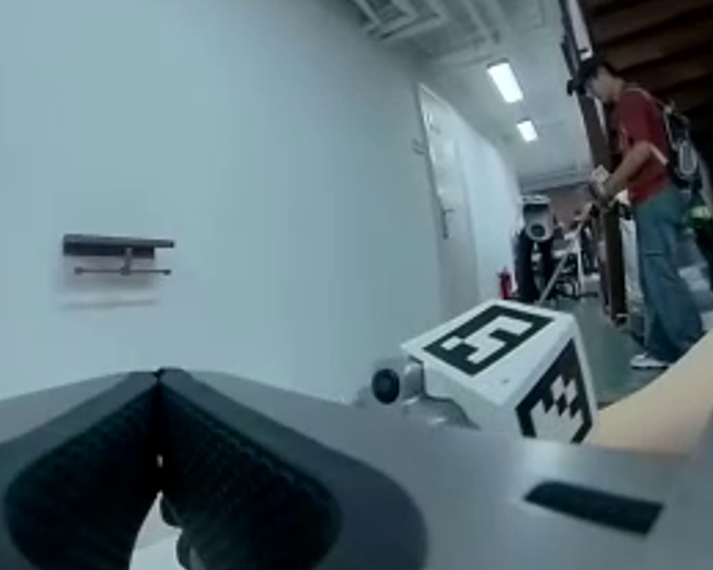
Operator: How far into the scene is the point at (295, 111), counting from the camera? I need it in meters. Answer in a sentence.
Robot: Looking through the camera, the point at (295, 111) is about 1.62 m away.
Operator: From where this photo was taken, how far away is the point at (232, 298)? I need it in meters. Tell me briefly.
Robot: The scene depth at the point at (232, 298) is 1.27 m.
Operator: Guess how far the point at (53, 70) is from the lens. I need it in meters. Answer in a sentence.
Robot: Along the camera's viewing axis, the point at (53, 70) is 0.72 m out.
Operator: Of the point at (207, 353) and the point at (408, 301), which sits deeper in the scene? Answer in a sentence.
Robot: Seen from the camera, of the point at (207, 353) and the point at (408, 301) the further one is the point at (408, 301).
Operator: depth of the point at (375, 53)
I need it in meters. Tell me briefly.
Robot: The point at (375, 53) is at a depth of 2.47 m.
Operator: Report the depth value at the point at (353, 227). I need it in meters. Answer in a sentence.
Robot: The z-distance from the camera to the point at (353, 227) is 1.97 m.
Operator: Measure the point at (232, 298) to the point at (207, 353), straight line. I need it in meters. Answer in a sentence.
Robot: The distance separating the point at (232, 298) and the point at (207, 353) is roughly 0.19 m.
